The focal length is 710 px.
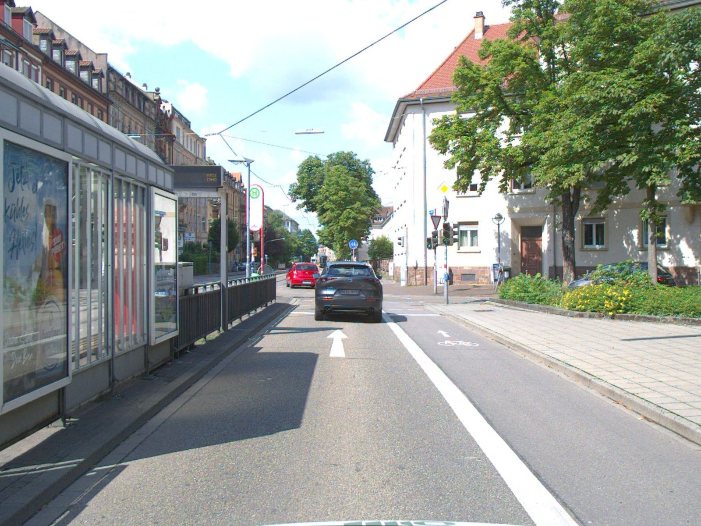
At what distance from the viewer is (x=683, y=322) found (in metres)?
14.6

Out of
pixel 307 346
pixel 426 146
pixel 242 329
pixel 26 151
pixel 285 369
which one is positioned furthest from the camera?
pixel 426 146

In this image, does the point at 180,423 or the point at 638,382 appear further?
the point at 638,382

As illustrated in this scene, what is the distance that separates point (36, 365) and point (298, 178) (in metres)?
73.9

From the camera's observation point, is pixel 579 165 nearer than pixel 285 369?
No

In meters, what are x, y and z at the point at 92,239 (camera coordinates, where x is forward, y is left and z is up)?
(6.70, 2.43, 0.21)

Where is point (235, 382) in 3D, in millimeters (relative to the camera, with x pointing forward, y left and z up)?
(8929, 1438, -1425)

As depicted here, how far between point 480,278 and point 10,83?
35894 mm

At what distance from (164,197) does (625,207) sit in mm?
31399

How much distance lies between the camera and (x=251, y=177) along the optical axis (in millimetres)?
19239

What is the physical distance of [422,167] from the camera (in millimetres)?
40712

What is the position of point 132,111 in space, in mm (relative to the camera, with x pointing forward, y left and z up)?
(75353, 23053, 15272)

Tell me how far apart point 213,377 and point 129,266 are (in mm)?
2065

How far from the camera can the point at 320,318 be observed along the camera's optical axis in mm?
18065

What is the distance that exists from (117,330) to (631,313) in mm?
12471

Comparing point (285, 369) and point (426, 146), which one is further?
point (426, 146)

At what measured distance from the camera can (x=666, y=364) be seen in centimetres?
982

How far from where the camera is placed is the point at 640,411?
747 centimetres

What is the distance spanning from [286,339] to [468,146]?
2105 cm

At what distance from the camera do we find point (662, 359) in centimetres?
1030

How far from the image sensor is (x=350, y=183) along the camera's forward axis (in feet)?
229

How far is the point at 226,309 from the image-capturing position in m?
14.2

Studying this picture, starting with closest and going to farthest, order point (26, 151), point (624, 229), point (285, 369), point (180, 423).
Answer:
1. point (26, 151)
2. point (180, 423)
3. point (285, 369)
4. point (624, 229)
